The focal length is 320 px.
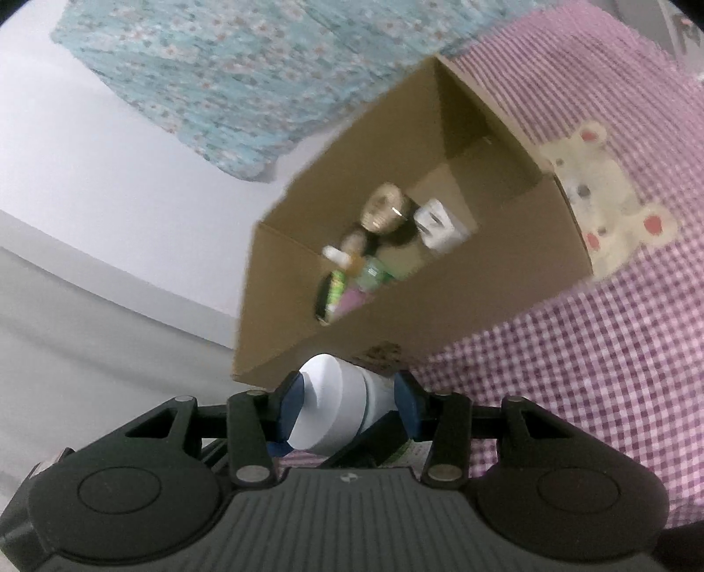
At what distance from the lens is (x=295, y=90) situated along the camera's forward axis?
808 millimetres

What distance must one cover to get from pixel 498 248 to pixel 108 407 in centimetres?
117.5

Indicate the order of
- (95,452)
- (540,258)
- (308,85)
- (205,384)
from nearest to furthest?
1. (95,452)
2. (540,258)
3. (308,85)
4. (205,384)

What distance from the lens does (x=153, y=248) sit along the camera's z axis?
0.767 metres

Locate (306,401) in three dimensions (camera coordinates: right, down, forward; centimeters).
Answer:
(-1.7, 4.1, 12.8)

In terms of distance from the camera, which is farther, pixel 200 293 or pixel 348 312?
pixel 200 293

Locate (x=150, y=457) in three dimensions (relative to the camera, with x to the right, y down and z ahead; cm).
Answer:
(-4.1, 3.3, 5.4)

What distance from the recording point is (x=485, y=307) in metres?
0.193

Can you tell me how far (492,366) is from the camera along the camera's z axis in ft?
0.690

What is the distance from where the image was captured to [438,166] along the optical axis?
327mm

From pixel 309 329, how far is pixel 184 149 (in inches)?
36.04

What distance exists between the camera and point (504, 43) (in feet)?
0.983

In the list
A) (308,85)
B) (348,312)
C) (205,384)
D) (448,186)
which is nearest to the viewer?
(348,312)

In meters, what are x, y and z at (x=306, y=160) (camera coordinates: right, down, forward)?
(-0.148, -0.481, 1.066)

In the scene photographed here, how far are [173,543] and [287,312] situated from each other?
1.119 ft

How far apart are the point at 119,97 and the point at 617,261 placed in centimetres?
131.4

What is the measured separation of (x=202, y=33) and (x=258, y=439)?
3.297 feet

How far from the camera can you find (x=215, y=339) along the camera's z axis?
1049 mm

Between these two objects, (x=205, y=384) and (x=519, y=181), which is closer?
(x=519, y=181)

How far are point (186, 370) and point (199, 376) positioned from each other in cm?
5.2

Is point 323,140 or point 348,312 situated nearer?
point 348,312

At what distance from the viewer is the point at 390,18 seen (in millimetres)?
597

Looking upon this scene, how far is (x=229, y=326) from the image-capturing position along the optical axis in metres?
0.943
